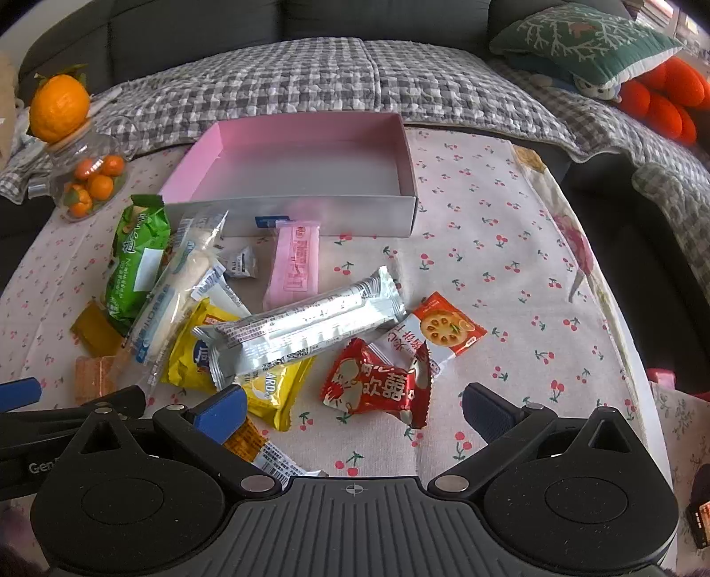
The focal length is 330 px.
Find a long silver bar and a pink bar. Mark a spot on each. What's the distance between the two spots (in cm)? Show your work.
Long silver bar: at (306, 323), depth ≈ 19.1 cm
Pink bar: at (294, 262), depth ≈ 24.1 cm
Difference in the image plane ≈ 4.6 cm
Depth difference = 24.1 − 19.1 = 5.0 cm
Straight-line distance = √(difference in the image plane² + depth difference²) = √(4.6² + 5.0²) = 6.8 cm
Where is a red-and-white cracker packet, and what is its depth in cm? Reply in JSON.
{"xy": [437, 331], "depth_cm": 22.5}
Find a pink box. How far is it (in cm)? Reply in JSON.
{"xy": [292, 177], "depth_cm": 35.4}
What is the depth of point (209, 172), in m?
0.367
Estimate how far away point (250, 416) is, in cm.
19.8
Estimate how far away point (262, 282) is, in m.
0.262
